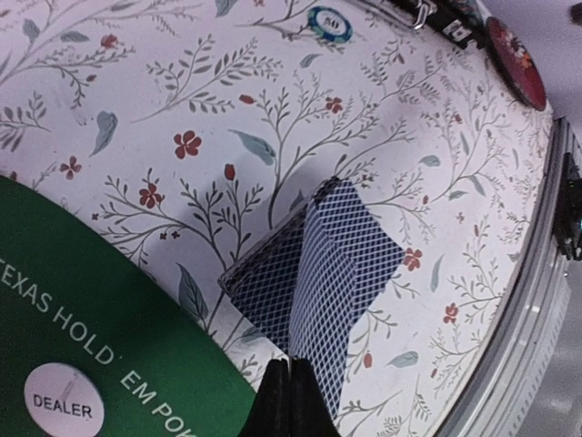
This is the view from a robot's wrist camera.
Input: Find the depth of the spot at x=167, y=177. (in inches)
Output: Looks like 6.3 inches.
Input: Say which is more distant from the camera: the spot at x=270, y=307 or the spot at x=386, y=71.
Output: The spot at x=386, y=71 is the farther one.
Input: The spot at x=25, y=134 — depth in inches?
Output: Somewhere near 5.1 inches.
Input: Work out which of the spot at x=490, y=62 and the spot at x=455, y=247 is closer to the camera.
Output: The spot at x=455, y=247, by the look of it.
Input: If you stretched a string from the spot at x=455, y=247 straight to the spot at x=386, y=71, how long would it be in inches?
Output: It comes to 6.2 inches.
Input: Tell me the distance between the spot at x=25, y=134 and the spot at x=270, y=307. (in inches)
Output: approx 6.7 inches
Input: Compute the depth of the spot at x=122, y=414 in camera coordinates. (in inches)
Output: It's roughly 4.9 inches from the lens.
